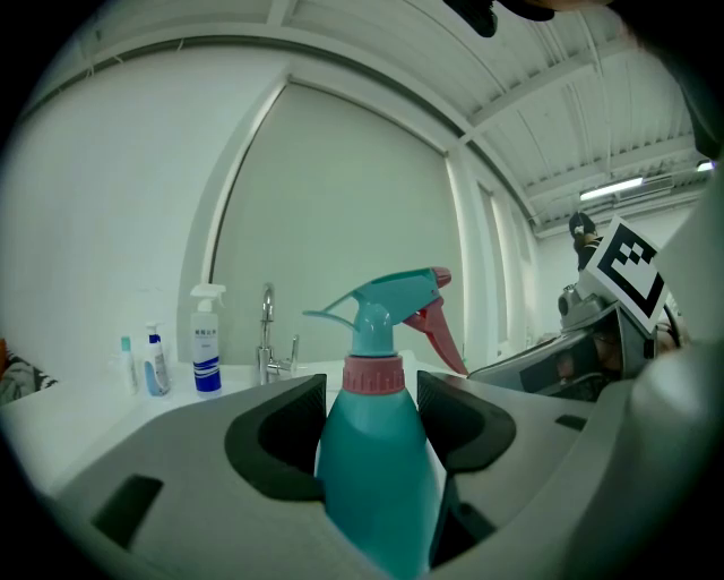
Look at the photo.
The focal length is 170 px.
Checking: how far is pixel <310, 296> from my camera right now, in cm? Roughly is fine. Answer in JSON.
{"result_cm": 69}
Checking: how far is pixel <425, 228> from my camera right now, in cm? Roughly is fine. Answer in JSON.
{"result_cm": 110}
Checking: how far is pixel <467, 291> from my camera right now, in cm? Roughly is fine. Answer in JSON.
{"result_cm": 123}
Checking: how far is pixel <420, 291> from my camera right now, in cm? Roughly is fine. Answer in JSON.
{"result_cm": 11}
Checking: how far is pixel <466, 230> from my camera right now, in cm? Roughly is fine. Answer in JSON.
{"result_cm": 127}
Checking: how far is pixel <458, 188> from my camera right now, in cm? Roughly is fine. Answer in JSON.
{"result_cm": 133}
